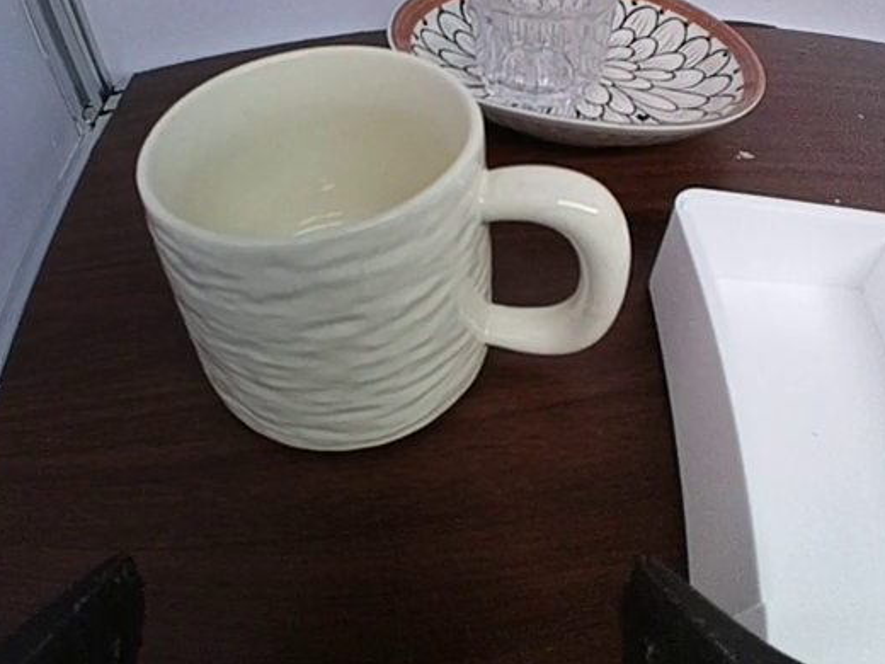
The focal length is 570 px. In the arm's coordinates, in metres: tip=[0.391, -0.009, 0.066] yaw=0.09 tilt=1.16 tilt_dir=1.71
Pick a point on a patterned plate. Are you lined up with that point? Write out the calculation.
Patterned plate: at (681, 75)
Spot straight below the gripper: (404, 641)
Error right in the image ≈ 0.169 m
Error up in the image ≈ 0.265 m
Image right, in the arm's axes = (cos(yaw), sin(yaw)) = (cos(0.09), sin(0.09)) = (0.996, 0.090)
Image up, in the arm's axes = (-sin(yaw), cos(yaw)) = (-0.090, 0.996)
Move = error right * image right + error up * image up = 0.169 * (0.996, 0.090) + 0.265 * (-0.090, 0.996) = (0.144, 0.279) m
Goal = tip + move = (0.391, -0.009) + (0.144, 0.279) = (0.535, 0.270) m
Distance to move = sqrt(0.144^2 + 0.279^2) = 0.314 m
Lined up (within 0.02 m)? 0.314 >= 0.02, so no
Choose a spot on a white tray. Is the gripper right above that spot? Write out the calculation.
White tray: at (776, 293)
Spot straight below the gripper: (404, 641)
Error right in the image ≈ 0.149 m
Error up in the image ≈ 0.105 m
Image right, in the arm's axes = (cos(yaw), sin(yaw)) = (cos(0.09), sin(0.09)) = (0.996, 0.090)
Image up, in the arm's axes = (-sin(yaw), cos(yaw)) = (-0.090, 0.996)
Move = error right * image right + error up * image up = 0.149 * (0.996, 0.090) + 0.105 * (-0.090, 0.996) = (0.139, 0.118) m
Goal = tip + move = (0.391, -0.009) + (0.139, 0.118) = (0.530, 0.109) m
Distance to move = sqrt(0.139^2 + 0.118^2) = 0.182 m
Lined up (within 0.02 m)? 0.182 >= 0.02, so no
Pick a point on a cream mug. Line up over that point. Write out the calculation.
Cream mug: at (319, 191)
Spot straight below the gripper: (404, 641)
Error right in the image ≈ -0.024 m
Error up in the image ≈ 0.134 m
Image right, in the arm's axes = (cos(yaw), sin(yaw)) = (cos(0.09), sin(0.09)) = (0.996, 0.090)
Image up, in the arm's axes = (-sin(yaw), cos(yaw)) = (-0.090, 0.996)
Move = error right * image right + error up * image up = -0.024 * (0.996, 0.090) + 0.134 * (-0.090, 0.996) = (-0.036, 0.131) m
Goal = tip + move = (0.391, -0.009) + (-0.036, 0.131) = (0.355, 0.122) m
Distance to move = sqrt((-0.036)^2 + 0.131^2) = 0.136 m
Lined up before the move (within 0.02 m)? 0.136 >= 0.02, so no
